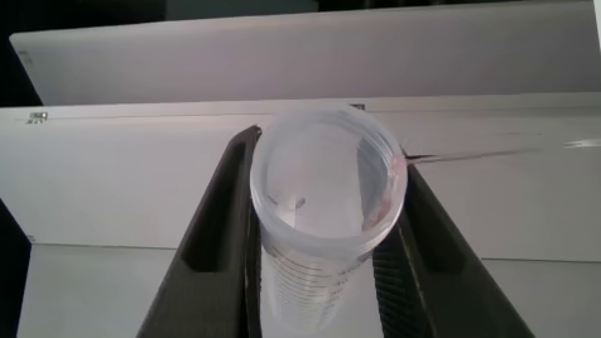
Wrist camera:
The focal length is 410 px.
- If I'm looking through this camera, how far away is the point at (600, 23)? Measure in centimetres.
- approx. 32.4 cm
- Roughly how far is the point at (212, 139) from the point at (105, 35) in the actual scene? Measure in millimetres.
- approx. 424 mm
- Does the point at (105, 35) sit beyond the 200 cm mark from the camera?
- no
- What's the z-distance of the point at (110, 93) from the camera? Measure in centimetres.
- approx. 107.7 cm
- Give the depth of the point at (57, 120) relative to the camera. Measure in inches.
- approx. 33.1 in
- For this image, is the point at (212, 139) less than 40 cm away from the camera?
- no
